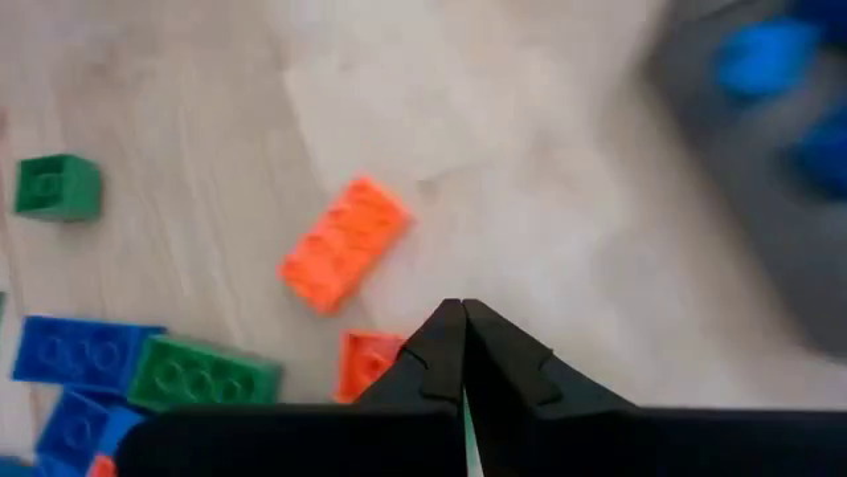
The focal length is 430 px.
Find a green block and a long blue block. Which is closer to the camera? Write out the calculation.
Green block: at (57, 196), depth ≈ 23.4 cm
Long blue block: at (77, 353), depth ≈ 21.2 cm
Compare the depths: 21.2 < 23.4
Closer to the camera: long blue block
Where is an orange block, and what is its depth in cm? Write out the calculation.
Pixel: (365, 219)
Opposite edges: (299, 295), (388, 195)
Size in the image = √((388 - 299)² + (295 - 195)²) = 134 px
Real size ≈ 6.3 cm
Distance from the camera = focal length × real size / size in the image = 430 × 6.3 / 134 = 20.2 cm
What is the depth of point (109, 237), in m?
0.246
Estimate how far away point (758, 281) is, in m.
0.194
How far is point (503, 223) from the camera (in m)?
0.216
